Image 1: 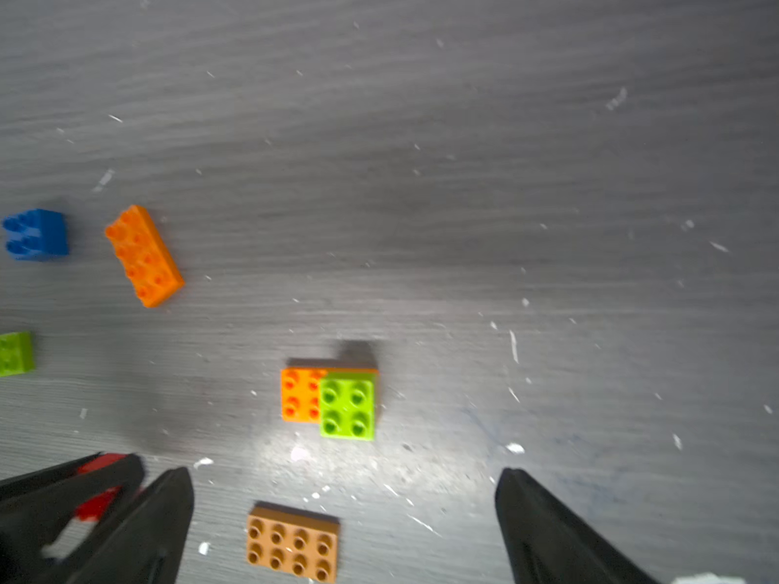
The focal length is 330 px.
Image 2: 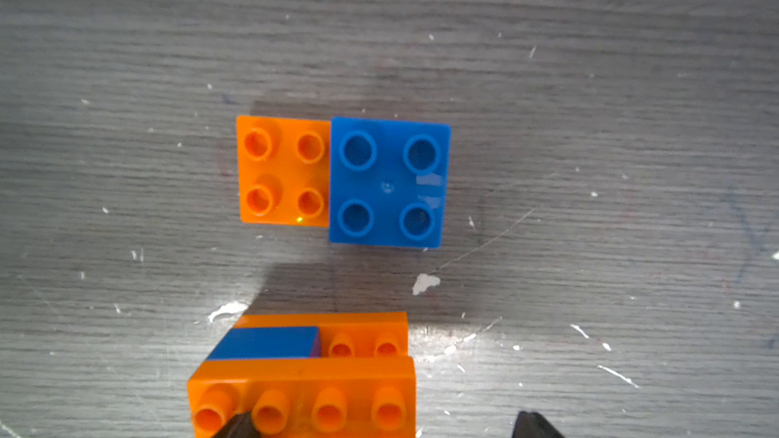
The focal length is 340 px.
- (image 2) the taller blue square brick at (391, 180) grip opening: 30 mm.
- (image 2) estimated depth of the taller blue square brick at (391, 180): 88 mm.
